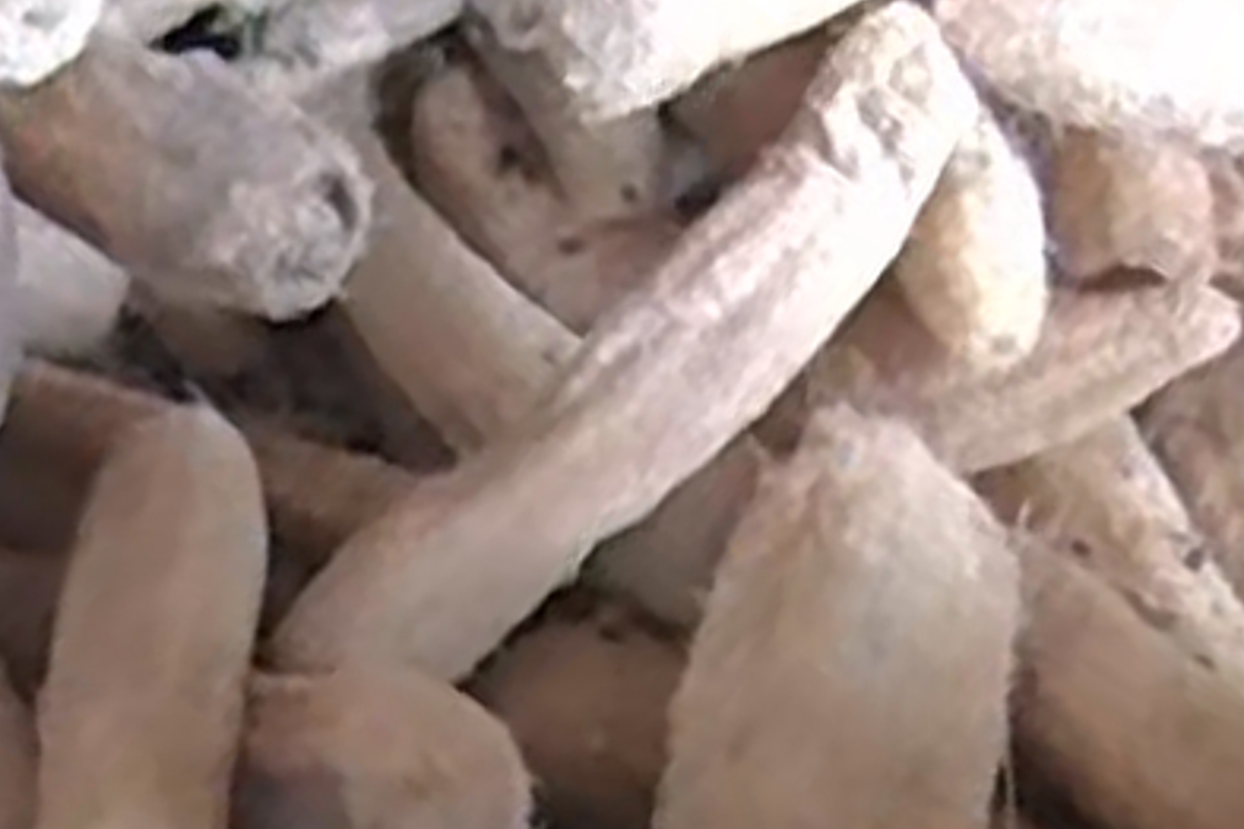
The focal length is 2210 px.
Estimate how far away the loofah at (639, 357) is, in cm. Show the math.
Edges: (937, 27), (305, 668)
True span ≈ 30.3 cm
Span in the image = sqrt((937 - 305)^2 + (668 - 27)^2) = 900 px
Distance from the camera = focal length * true span / span in the image = 2210 * 30.3 / 900 = 74.4 cm
